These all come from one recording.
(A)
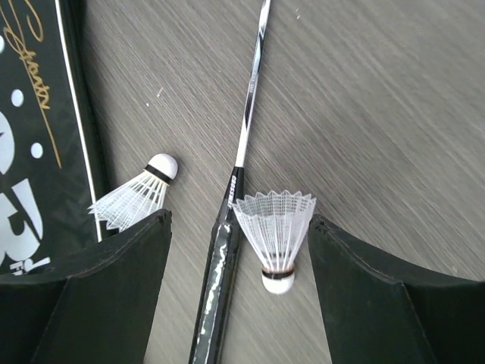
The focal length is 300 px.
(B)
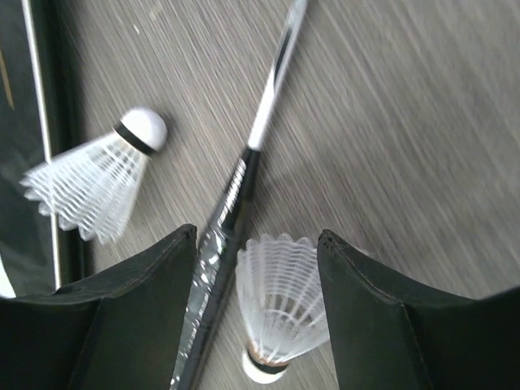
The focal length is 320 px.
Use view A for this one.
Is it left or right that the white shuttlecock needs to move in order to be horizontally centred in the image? Right
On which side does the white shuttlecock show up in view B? Left
